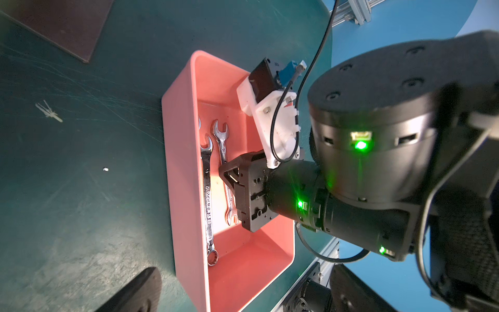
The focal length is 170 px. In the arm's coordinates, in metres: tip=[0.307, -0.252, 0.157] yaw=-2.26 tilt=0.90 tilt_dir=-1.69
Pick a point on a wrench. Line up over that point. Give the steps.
Wrench: at (212, 254)
Going straight down, the gripper lands at: (152, 207)
Error right in the image ≈ 0.075 m
Error up in the image ≈ -0.075 m
Image right, in the arm's axes = (cos(yaw), sin(yaw)) = (cos(-2.26), sin(-2.26)) = (-0.636, -0.772)
Image up, in the arm's axes = (-sin(yaw), cos(yaw)) = (0.772, -0.636)
Move = error right * image right + error up * image up = 0.075 * (-0.636, -0.772) + (-0.075) * (0.772, -0.636) = (-0.106, -0.010) m
New position = tip + move = (0.307, -0.252) + (-0.106, -0.010) = (0.201, -0.262) m
Distance to move = sqrt((-0.106)^2 + (-0.010)^2) = 0.106 m
Lined up to begin with (within 0.02 m)? 0.106 >= 0.02, so no
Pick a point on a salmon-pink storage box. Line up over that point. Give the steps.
Salmon-pink storage box: at (222, 287)
Going straight down, the gripper lands at: (152, 207)
Error right in the image ≈ 0.062 m
Error up in the image ≈ -0.095 m
Image right, in the arm's axes = (cos(yaw), sin(yaw)) = (cos(-2.26), sin(-2.26)) = (-0.636, -0.772)
Image up, in the arm's axes = (-sin(yaw), cos(yaw)) = (0.772, -0.636)
Move = error right * image right + error up * image up = 0.062 * (-0.636, -0.772) + (-0.095) * (0.772, -0.636) = (-0.113, 0.013) m
New position = tip + move = (0.307, -0.252) + (-0.113, 0.013) = (0.194, -0.239) m
Distance to move = sqrt((-0.113)^2 + 0.013^2) = 0.114 m
Lined up to begin with (within 0.02 m)? 0.114 >= 0.02, so no
